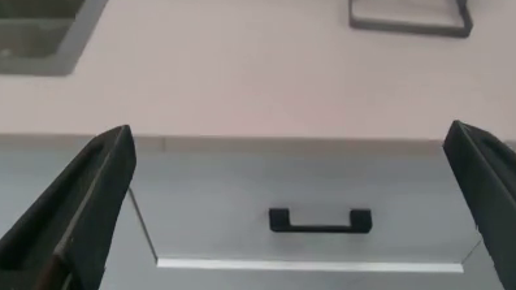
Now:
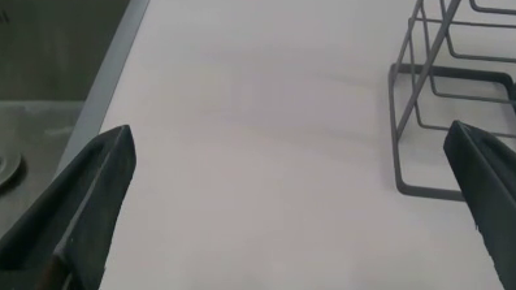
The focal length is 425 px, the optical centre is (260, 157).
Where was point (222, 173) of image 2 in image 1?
[210, 14]
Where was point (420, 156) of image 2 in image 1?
[371, 7]
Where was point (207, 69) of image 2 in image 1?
out of view
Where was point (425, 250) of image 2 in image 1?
[369, 55]
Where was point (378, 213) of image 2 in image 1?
[334, 36]
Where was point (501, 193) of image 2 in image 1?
on the gripper
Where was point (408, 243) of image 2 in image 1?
[356, 52]
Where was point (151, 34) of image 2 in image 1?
out of view
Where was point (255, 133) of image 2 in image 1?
out of view
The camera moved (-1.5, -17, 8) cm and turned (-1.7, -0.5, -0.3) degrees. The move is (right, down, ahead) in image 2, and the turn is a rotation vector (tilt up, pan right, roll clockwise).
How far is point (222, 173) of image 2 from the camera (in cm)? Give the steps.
In image 1: (210, 14)
Lens distortion: small
Without the rotation = (210, 14) rotated by (1.7, 0.5, 0.3) degrees = (214, 0)
Shift in y = 0 - 173 = -173 px
Pixels from centre = 0 - 157 = -157 px
Depth = (focal length × move down - pixels from centre × move ahead) / shift = (425 × (-17) - (-157) × 8) / (-173) = (-7225 - (-1256)) / (-173) = -5969 / (-173) = 34.5 cm
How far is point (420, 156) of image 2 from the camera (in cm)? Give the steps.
In image 1: (371, 7)
Lens distortion: small
Without the rotation = (371, 7) rotated by (1.7, 0.5, 0.3) degrees = (377, -7)
Shift in y = -7 - 156 = -163 px
Pixels from centre = -7 - 157 = -164 px
Depth = (focal length × move down - pixels from centre × move ahead) / shift = (425 × (-17) - (-164) × 8) / (-163) = (-7225 - (-1312)) / (-163) = -5913 / (-163) = 36.3 cm
